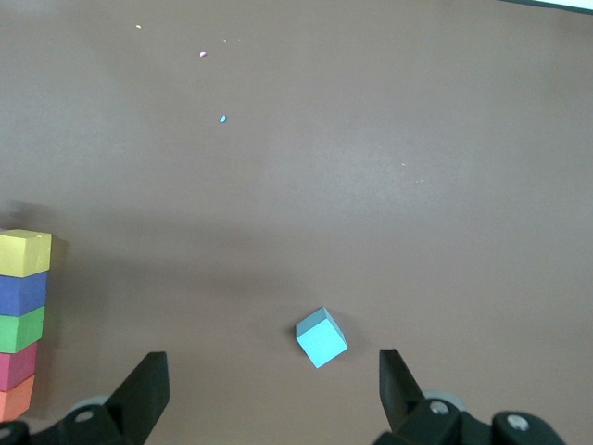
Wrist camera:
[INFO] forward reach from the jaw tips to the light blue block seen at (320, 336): 14.5 inches
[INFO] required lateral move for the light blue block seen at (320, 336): Right
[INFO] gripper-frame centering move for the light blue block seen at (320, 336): 1.8 inches to the right, then 6.1 inches down
